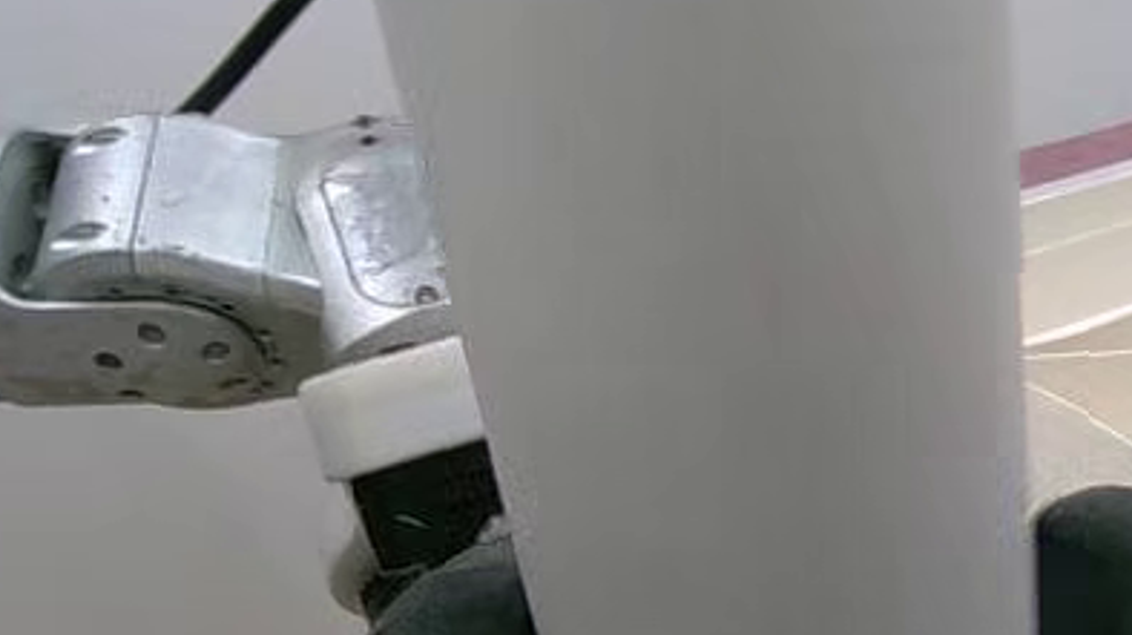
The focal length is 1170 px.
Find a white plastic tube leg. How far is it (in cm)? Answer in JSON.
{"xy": [699, 44], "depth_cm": 5.8}
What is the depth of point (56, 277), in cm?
21.7
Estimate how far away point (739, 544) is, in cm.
6.8
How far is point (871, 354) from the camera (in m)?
0.064
